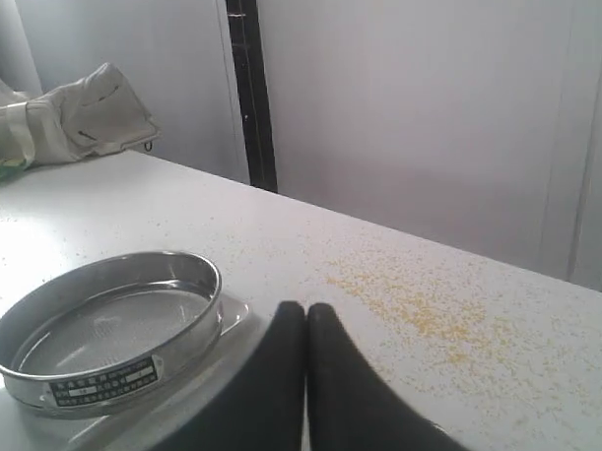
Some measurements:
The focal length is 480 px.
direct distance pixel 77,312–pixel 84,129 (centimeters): 70.8
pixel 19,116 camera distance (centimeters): 105.4
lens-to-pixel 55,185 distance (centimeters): 95.2
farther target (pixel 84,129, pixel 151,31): pixel 151,31
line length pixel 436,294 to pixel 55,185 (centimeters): 76.5
